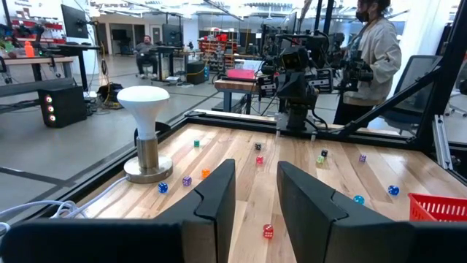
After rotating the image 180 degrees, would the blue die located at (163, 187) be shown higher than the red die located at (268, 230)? No.
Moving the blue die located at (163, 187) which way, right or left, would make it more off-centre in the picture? Left.
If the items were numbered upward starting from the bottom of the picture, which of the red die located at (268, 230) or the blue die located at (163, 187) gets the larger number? The blue die.
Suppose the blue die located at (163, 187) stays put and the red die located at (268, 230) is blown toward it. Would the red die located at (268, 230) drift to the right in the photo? No.
